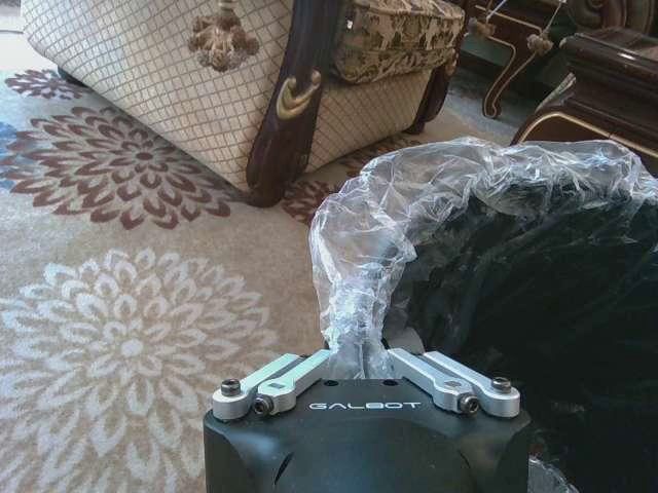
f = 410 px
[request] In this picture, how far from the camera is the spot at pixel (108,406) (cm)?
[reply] The spot at pixel (108,406) sits about 52.8 cm away.
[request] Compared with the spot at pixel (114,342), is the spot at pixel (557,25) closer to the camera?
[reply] No
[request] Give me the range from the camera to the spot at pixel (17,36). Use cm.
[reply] That's 132.4 cm.
